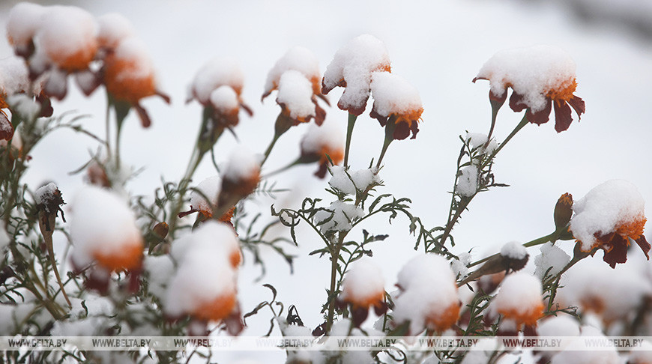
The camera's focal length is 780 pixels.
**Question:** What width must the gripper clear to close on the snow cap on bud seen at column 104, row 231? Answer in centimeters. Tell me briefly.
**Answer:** Around 2.9cm across.

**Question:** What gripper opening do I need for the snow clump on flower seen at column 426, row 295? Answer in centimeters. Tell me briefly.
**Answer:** My estimate is 2.7cm.

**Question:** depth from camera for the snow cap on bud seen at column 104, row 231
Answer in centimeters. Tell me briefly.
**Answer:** The depth is 31.2cm.

